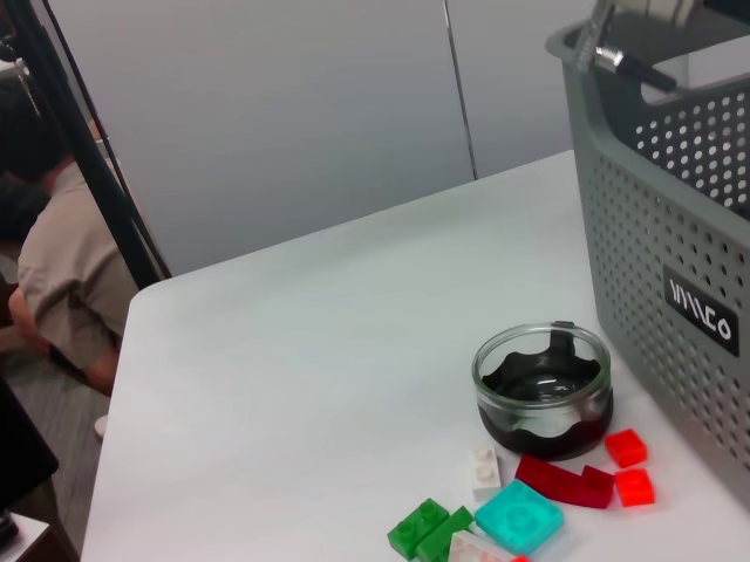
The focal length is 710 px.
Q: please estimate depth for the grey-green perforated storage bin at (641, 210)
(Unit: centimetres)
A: Estimated at 33.5cm.
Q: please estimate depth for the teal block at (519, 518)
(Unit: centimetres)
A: Estimated at 35.6cm.
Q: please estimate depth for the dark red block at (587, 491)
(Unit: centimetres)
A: Estimated at 36.3cm.
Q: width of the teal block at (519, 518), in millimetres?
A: About 31mm, judging by the image.
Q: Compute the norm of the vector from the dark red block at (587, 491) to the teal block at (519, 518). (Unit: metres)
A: Straight line: 0.038m.
